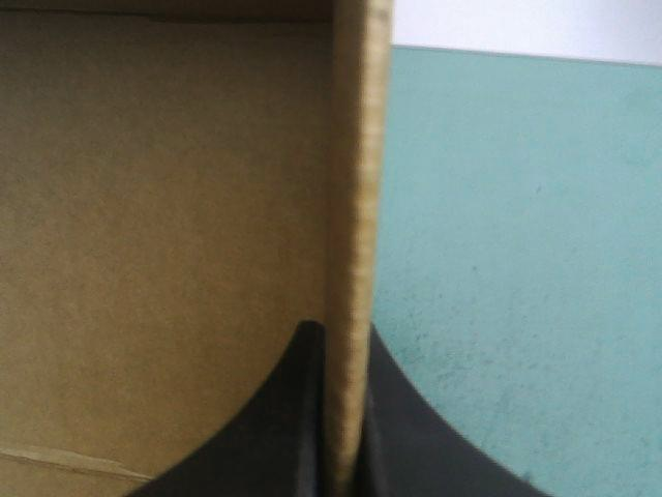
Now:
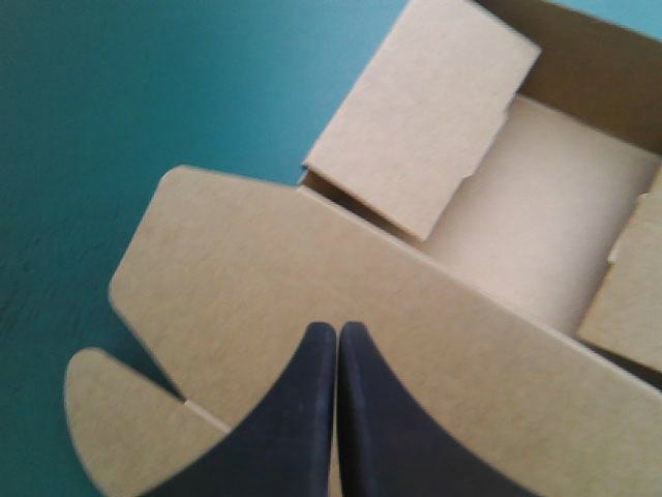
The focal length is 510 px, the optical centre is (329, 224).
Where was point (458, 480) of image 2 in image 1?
on the gripper
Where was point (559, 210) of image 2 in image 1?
out of view
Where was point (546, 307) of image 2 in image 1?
out of view
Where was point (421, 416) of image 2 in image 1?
on the gripper
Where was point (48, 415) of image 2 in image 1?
out of view
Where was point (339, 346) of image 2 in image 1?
on the gripper
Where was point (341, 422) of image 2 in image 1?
on the gripper
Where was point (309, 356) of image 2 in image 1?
on the gripper
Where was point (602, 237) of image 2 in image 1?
out of view
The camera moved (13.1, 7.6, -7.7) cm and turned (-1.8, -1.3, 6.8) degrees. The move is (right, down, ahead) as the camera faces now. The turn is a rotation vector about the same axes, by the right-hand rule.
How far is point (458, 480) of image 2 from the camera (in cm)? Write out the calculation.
Same point in image 1: it moves with the camera, so can't triangulate
Depth by eye ≈ 6.3 cm
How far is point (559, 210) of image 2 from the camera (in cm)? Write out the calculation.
Same point in image 1: out of view, so can't triangulate
Depth by eye ≈ 42.0 cm
